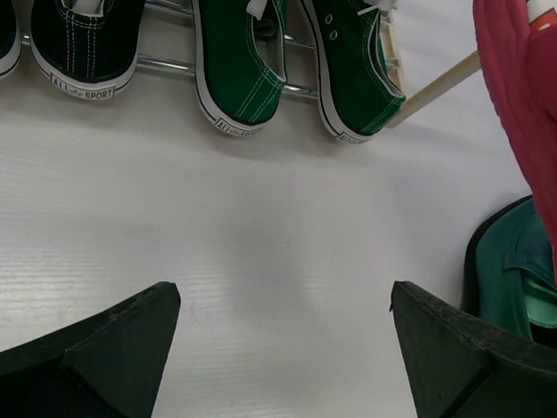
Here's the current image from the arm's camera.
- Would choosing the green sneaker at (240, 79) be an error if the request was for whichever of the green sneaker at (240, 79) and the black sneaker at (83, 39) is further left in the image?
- Yes.
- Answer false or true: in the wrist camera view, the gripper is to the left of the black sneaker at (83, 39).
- False.
